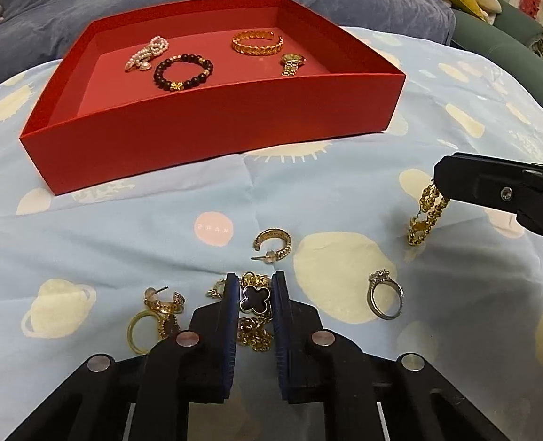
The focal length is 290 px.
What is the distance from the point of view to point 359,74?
0.152m

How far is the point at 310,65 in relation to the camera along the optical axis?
10.10 inches

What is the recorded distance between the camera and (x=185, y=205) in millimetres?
143

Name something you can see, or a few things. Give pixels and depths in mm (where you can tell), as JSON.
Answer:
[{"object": "silver ring", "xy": [386, 300]}, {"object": "gold watch", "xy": [292, 64], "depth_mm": 246}, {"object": "gold bangle", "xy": [257, 42]}, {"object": "red tray", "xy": [209, 117], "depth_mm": 146}, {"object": "gold hoop earring", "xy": [273, 246]}, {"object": "pearl bracelet", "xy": [146, 53]}]

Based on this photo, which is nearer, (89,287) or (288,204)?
(89,287)

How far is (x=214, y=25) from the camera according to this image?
0.966 feet

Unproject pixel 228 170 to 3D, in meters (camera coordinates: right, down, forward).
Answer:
(-0.024, -0.028, 0.162)

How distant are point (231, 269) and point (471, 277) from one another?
13.6 cm

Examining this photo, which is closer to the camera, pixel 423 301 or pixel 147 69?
pixel 423 301

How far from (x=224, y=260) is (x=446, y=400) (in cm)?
10.8

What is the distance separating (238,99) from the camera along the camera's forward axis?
143 mm

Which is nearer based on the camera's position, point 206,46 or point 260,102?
point 260,102

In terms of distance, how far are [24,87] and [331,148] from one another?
1.149 feet

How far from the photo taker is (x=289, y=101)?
0.508 feet

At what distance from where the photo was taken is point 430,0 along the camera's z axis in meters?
0.806

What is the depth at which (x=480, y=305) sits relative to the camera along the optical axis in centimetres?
12.9

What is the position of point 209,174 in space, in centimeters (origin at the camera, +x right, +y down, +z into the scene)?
(-3.4, -2.6, 16.0)

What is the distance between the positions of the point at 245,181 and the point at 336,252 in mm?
61
